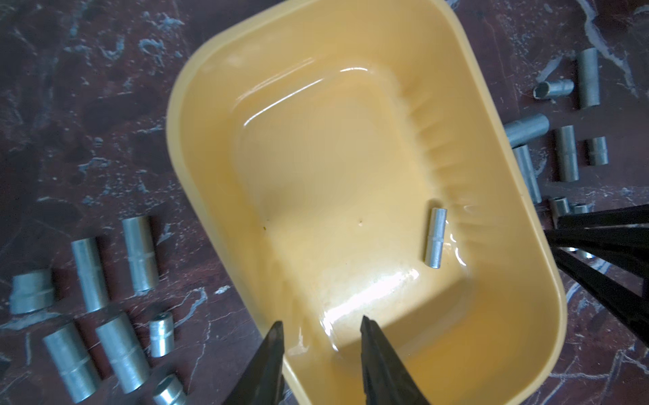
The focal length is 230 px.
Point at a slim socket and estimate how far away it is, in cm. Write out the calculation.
Location: (84, 248)
Opposite edges: (82, 239), (98, 309)
Size in pixels = sqrt((98 - 82)**2 + (309 - 239)**2) = 72 px
True size ~ 4.7 cm
Depth = focal length * true size / size in pixels = 230 * 4.7 / 72 = 15.0 cm
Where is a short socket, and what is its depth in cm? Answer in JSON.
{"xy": [161, 325], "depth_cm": 16.0}
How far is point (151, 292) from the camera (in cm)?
17.0
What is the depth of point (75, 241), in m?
0.151
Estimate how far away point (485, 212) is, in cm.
15.8
